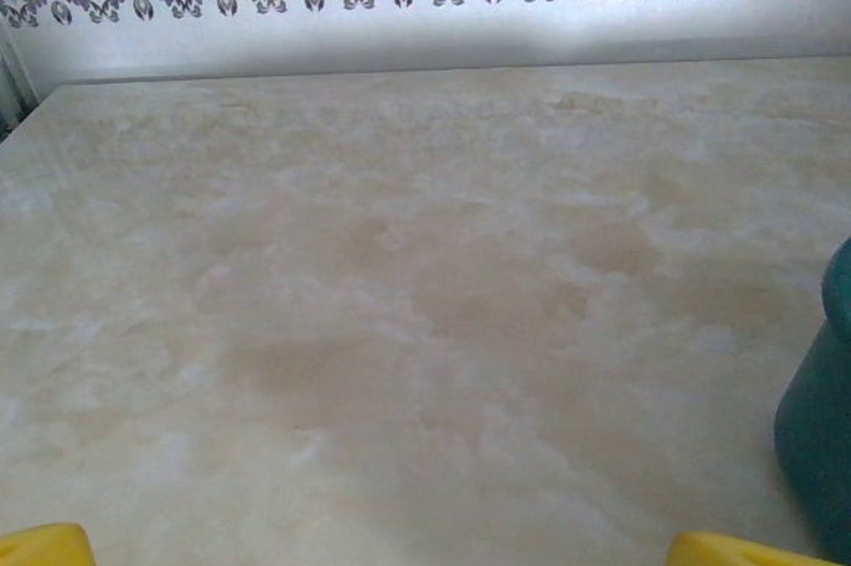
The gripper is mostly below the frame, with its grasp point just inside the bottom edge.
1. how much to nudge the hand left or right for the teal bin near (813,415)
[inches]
4.4 in to the right, approximately.
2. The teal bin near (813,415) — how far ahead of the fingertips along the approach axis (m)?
That'd be 0.054 m.
